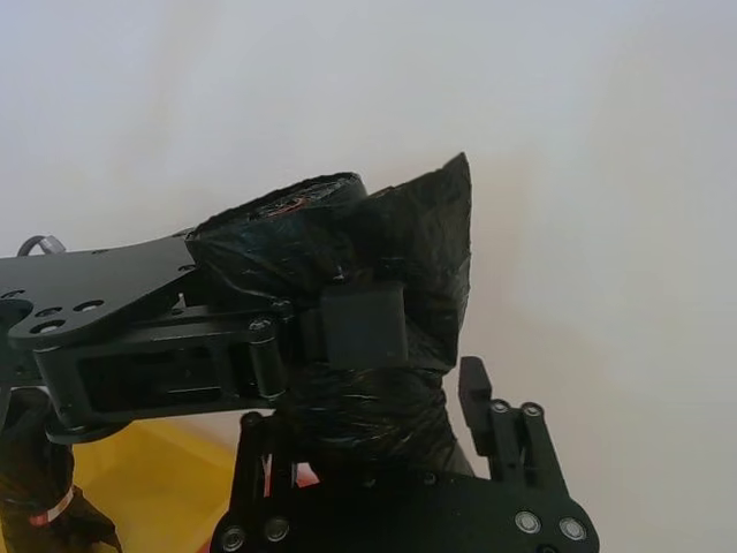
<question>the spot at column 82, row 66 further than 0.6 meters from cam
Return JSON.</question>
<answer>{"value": false}</answer>
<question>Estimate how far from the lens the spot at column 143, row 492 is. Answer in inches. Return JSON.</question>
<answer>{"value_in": 15.8}</answer>
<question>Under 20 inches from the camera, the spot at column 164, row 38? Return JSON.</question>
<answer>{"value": true}</answer>
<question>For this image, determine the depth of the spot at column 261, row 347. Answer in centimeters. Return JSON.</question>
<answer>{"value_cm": 9.5}</answer>
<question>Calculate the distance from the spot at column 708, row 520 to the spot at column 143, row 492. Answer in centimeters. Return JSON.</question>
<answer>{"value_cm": 41.9}</answer>
